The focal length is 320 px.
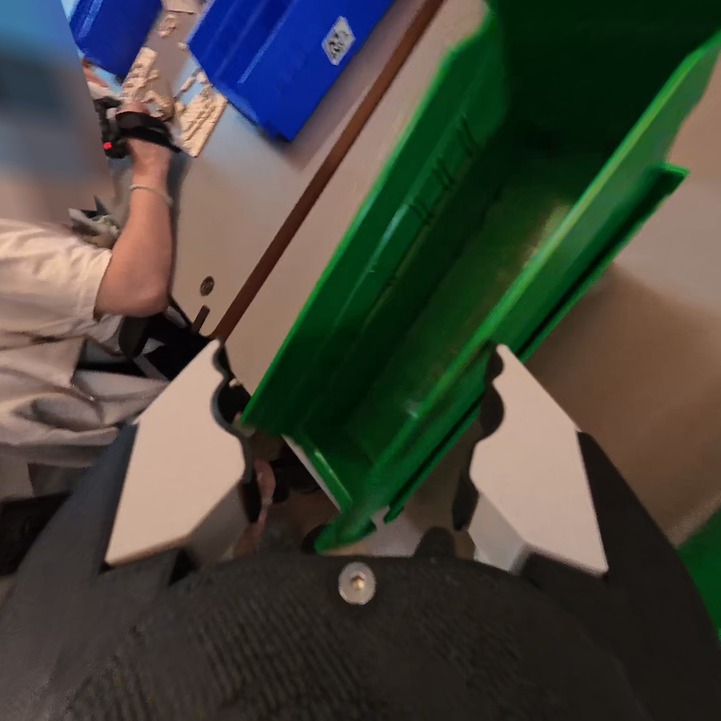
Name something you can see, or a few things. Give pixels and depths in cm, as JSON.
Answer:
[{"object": "green bin", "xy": [452, 290], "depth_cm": 24.4}]

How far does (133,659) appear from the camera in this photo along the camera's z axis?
0.042 meters

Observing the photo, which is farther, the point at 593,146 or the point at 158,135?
the point at 158,135

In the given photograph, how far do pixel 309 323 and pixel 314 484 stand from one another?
0.694 m

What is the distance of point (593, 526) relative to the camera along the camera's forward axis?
62 mm

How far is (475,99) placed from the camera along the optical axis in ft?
0.598

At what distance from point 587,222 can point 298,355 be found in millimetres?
164

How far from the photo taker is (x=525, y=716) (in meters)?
0.038

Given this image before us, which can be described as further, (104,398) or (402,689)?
(104,398)

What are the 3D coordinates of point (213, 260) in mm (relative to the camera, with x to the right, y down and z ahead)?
(-245, -164, 531)

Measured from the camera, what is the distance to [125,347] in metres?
0.681

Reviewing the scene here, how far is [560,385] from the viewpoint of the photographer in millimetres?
275

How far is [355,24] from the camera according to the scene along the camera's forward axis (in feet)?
1.422

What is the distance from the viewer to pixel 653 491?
23.6 cm

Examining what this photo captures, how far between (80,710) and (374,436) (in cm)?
23.7

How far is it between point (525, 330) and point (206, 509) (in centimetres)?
17.0

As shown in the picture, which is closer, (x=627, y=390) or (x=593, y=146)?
(x=593, y=146)

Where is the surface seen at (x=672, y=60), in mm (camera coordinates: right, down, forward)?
(139, -133, 144)
